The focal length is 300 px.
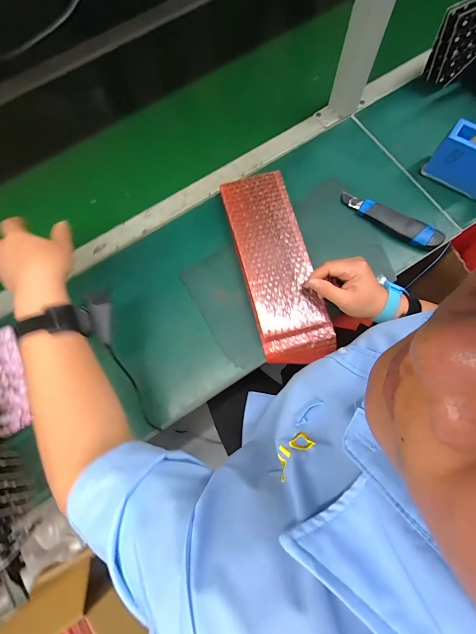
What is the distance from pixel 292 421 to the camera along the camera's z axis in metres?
0.274

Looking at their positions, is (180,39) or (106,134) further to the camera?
(180,39)

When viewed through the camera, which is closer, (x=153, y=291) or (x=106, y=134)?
(x=153, y=291)

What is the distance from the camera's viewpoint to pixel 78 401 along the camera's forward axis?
316 millimetres

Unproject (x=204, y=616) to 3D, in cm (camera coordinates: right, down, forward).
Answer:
(-1.8, 16.0, 15.8)

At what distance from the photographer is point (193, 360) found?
477mm

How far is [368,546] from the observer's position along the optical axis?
0.158m

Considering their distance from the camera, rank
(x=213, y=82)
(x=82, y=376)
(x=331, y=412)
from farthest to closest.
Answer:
(x=213, y=82), (x=82, y=376), (x=331, y=412)

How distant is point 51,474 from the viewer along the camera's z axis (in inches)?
11.56

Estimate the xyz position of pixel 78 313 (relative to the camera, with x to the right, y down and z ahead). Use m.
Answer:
(-0.198, -0.004, 0.369)

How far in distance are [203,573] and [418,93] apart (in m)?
0.805

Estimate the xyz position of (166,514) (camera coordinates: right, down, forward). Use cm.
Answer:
(-5.3, 14.6, 22.0)

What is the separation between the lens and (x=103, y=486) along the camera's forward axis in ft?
0.865

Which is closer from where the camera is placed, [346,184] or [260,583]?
[260,583]

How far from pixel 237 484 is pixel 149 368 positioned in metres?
0.284

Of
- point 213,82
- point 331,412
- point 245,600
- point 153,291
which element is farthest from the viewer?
point 213,82

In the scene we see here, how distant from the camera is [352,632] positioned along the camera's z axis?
0.140m

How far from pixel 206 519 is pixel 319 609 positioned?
0.084 m

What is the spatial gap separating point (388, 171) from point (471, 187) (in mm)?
135

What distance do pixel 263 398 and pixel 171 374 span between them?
0.746ft

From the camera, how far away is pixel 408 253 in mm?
498

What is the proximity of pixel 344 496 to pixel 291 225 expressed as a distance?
40.4cm

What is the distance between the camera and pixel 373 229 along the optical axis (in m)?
0.504
